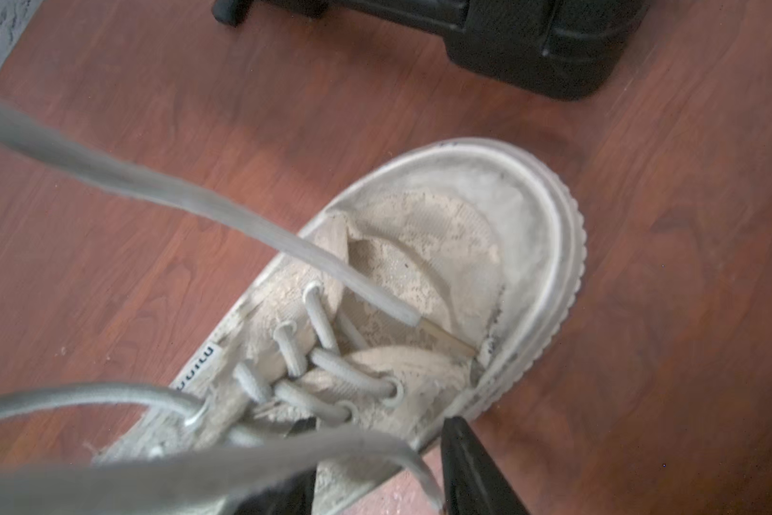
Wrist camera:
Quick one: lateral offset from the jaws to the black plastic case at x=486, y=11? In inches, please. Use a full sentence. The left/right gap between the gripper fingers and the black plastic case at x=486, y=11 measures 1.4 inches right.
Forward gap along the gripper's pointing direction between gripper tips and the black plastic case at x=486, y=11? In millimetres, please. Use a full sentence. The fingertips would draw even with the black plastic case at x=486, y=11 after a forward move of 78 millimetres.
